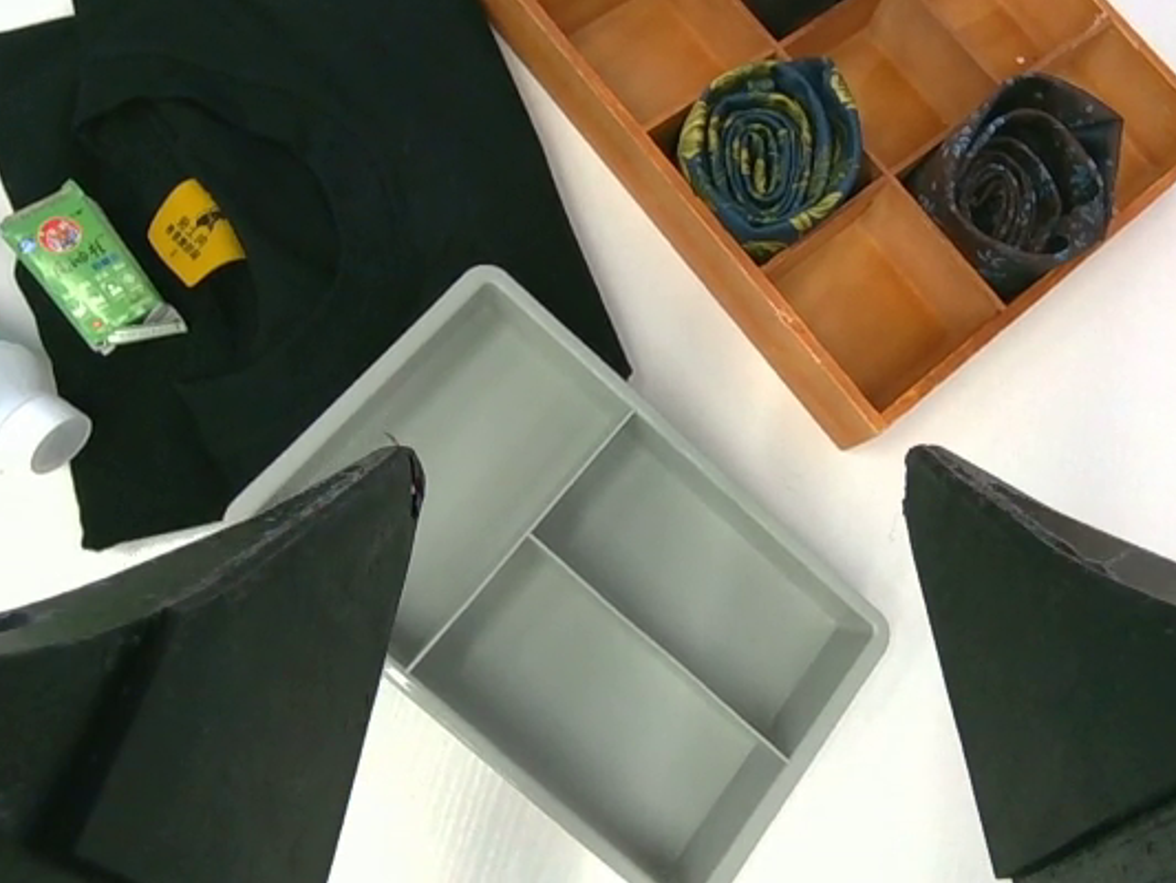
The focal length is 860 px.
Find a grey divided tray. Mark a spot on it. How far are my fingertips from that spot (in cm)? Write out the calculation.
Where the fingertips would meet: at (659, 462), depth ≈ 14.9 cm
Grey divided tray: at (614, 628), depth ≈ 37.0 cm
Forward = object depth - fingertip depth = 37.0 - 14.9 = 22.1 cm
Right of the fingertips ≈ -2.2 cm
Down from the fingertips ≈ 9.6 cm
Straight-line distance = sqrt(forward^2 + right^2 + down^2) = sqrt(22.1^2 + (-2.2)^2 + 9.6^2) = 24.2 cm
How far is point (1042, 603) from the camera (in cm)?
9.6
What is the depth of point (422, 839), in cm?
34.9
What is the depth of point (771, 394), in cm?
42.0
